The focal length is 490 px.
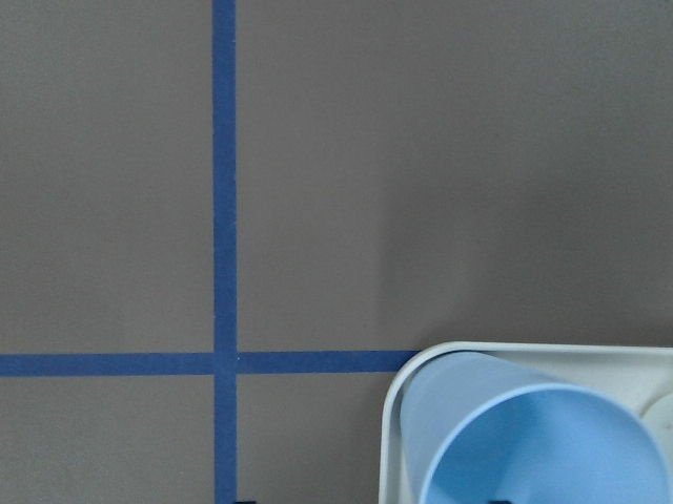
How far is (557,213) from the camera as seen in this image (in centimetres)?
22.2

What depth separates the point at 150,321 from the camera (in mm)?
213

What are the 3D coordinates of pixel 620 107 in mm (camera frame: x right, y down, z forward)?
(129, -67, 221)

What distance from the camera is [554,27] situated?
0.217m

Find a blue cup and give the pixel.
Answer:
(506,420)

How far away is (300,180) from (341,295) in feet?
0.177

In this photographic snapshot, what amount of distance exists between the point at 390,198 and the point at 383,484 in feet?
0.414

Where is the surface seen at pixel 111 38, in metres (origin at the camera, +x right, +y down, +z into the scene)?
(-0.095, -0.092, 0.206)

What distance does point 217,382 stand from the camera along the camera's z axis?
21.6 centimetres

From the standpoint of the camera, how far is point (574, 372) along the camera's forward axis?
223 mm

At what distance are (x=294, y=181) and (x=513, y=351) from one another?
12.4 centimetres

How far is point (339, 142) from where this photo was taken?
0.214 metres

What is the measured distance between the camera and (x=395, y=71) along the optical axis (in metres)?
0.214

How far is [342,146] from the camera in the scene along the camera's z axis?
21.4 cm

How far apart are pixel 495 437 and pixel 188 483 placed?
0.453ft
